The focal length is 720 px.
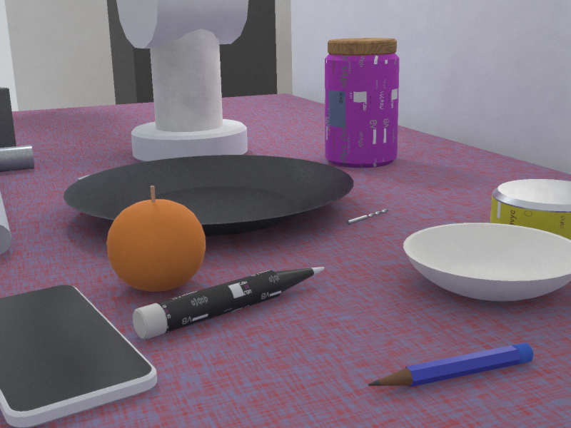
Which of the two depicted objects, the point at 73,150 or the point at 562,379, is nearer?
the point at 562,379

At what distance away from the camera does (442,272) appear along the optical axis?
1.364 ft

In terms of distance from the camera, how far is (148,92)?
1992mm

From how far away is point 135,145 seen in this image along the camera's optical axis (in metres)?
0.845

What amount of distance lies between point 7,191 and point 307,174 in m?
0.303

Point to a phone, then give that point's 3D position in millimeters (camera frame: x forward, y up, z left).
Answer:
(63, 358), at (357, -72, 110)

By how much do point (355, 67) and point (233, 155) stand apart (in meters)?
0.159

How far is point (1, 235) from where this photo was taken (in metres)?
0.530

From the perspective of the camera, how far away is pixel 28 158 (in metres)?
0.811

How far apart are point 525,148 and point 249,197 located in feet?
1.174

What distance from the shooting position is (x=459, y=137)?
37.53 inches

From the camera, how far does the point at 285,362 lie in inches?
14.38

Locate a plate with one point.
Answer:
(216, 189)

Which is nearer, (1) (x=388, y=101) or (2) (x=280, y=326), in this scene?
(2) (x=280, y=326)

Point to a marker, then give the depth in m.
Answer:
(215,301), 0.411 m

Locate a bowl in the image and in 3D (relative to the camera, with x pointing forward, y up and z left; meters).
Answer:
[491,260], at (0.488, -0.031, -0.140)

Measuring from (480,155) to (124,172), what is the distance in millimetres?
412

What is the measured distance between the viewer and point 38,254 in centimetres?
53.6

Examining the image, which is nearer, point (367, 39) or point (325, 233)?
point (325, 233)

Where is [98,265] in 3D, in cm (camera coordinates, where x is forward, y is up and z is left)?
(50.9, -3.7, 13.2)

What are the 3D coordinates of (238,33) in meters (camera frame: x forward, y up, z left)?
(0.849, 0.212, 0.056)
